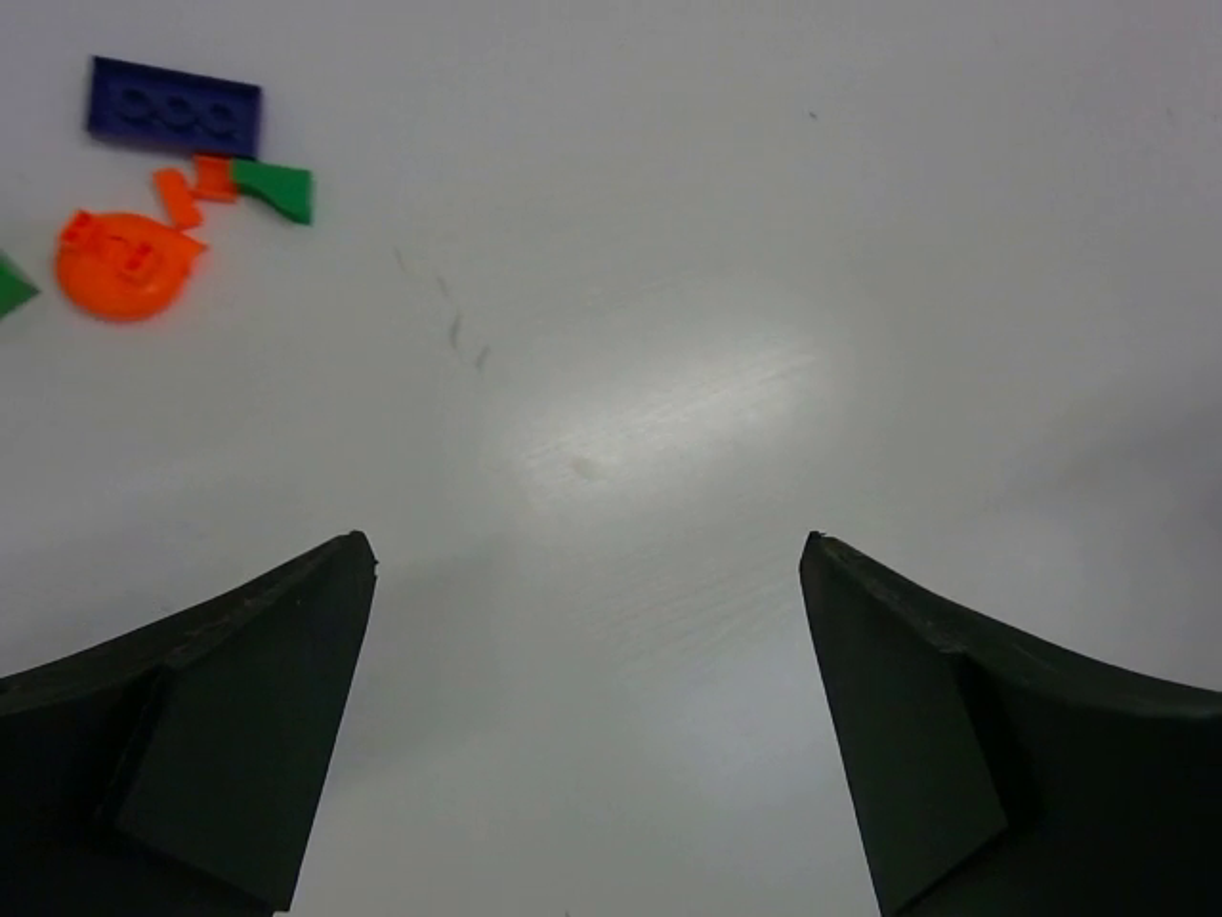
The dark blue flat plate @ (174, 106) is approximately 1.3 inches in width.
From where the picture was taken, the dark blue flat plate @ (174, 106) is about 12.2 inches away.
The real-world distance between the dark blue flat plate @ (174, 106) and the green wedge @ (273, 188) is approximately 2.0 inches.
